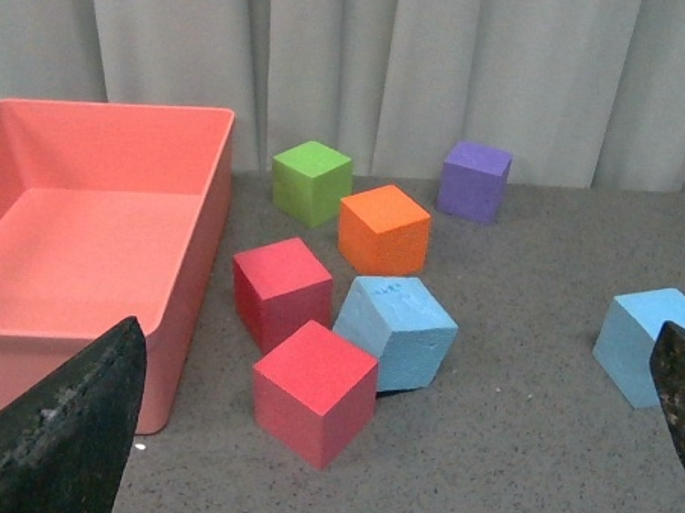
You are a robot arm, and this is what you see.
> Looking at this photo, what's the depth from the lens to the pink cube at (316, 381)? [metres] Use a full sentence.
In this image, the depth of the pink cube at (316, 381) is roughly 0.380 metres.
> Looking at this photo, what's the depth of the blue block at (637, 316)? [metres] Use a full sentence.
In this image, the depth of the blue block at (637, 316) is roughly 0.438 metres.
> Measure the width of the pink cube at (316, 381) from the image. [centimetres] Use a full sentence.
The real-world width of the pink cube at (316, 381) is close to 8.2 centimetres.
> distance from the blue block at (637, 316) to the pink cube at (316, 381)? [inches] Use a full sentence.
In the real scene, the blue block at (637, 316) and the pink cube at (316, 381) are separated by 9.5 inches, point to point.
